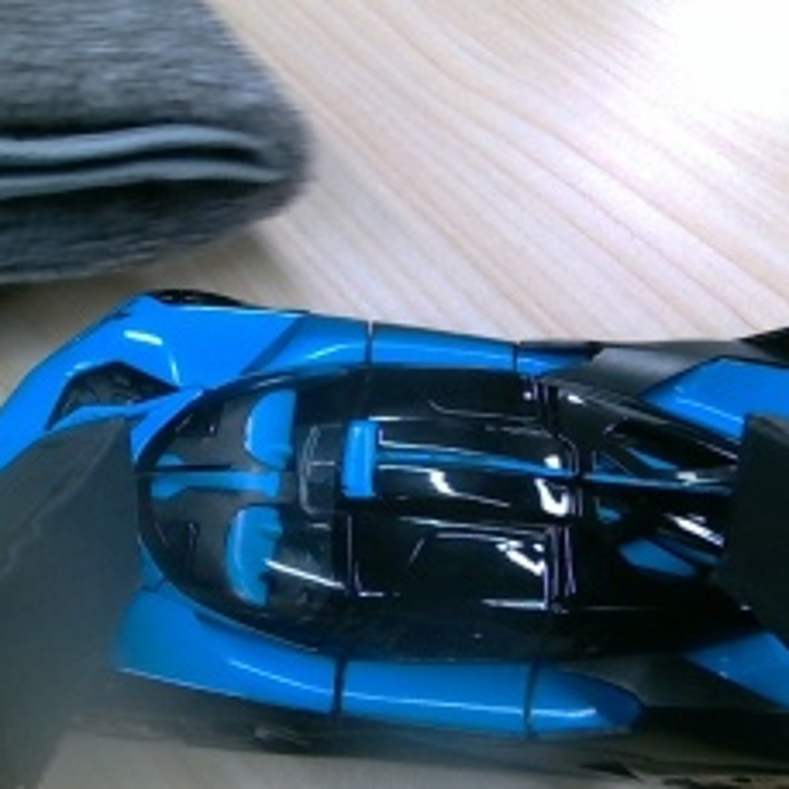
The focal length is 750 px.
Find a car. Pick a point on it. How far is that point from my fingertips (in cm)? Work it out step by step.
Where the fingertips would meet: at (423, 456), depth ≈ 11.2 cm
Car: at (432, 501), depth ≈ 9.7 cm
Ahead = object depth - fingertip depth = 9.7 - 11.2 = -1.5 cm
Right of the fingertips ≈ 0.0 cm
Down from the fingertips ≈ 0.5 cm
Total distance = √(ahead² + right² + down²) = √((-1.5)² + 0.0² + 0.5²) = 1.6 cm
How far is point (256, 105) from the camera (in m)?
0.129
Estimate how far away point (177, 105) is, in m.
0.121
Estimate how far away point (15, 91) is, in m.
0.111
